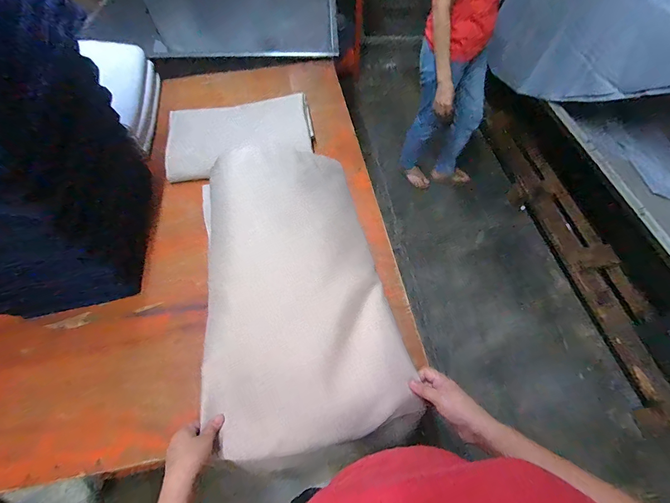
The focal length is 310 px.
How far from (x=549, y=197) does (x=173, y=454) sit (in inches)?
79.77

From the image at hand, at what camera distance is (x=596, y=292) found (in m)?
1.453

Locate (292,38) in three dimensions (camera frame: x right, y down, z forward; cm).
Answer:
(-24.9, -124.4, 183.6)

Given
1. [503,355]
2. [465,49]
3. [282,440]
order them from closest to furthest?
[282,440] < [465,49] < [503,355]

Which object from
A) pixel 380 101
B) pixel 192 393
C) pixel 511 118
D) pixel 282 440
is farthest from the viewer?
pixel 380 101

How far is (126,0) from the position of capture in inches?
64.32

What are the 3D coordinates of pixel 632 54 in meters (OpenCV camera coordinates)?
(0.990, -0.653, 1.045)

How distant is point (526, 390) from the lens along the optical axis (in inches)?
54.73

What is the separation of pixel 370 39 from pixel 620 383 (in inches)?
101.45

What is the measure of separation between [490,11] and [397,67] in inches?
55.57

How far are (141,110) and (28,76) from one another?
1.009 feet

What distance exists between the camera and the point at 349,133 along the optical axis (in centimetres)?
93.2

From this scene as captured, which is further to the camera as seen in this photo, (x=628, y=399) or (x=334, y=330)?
(x=628, y=399)

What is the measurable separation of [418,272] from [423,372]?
114.3 centimetres

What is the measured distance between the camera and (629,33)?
1.057 m

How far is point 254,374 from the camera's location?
0.572 meters

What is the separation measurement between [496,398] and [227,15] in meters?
2.410

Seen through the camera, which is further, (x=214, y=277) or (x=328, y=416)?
(x=214, y=277)

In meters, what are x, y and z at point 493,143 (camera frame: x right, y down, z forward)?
(0.959, -0.655, 1.902)

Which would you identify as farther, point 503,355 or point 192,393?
point 503,355

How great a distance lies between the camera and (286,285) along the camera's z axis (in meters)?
0.631

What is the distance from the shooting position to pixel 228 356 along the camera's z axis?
0.580 metres

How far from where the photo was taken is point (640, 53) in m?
1.016
